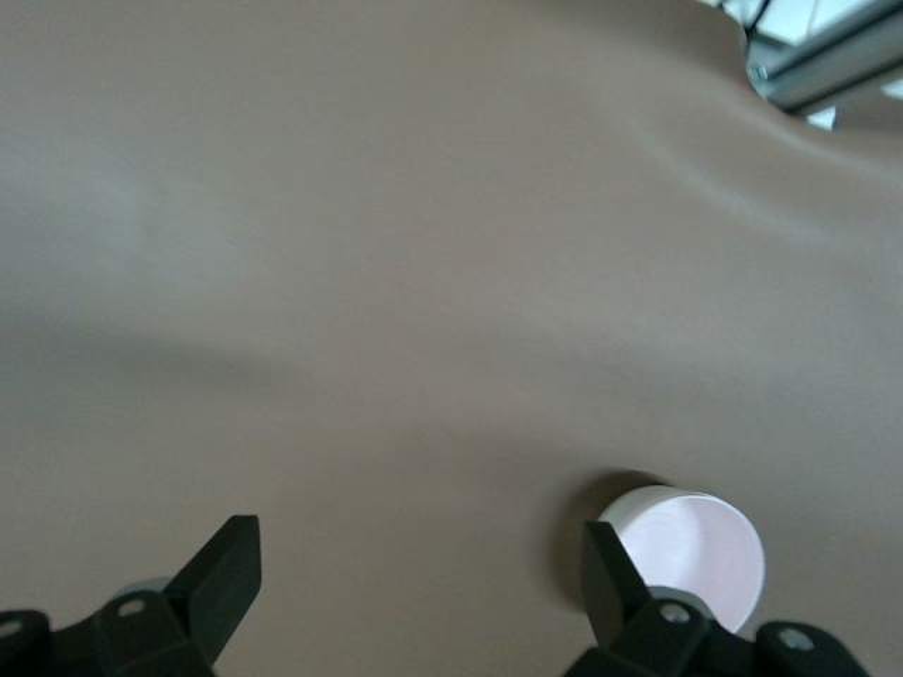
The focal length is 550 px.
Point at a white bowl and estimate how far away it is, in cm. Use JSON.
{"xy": [687, 542], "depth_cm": 38.5}
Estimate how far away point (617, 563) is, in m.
0.126
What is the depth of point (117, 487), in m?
0.351
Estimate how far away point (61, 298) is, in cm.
33.9
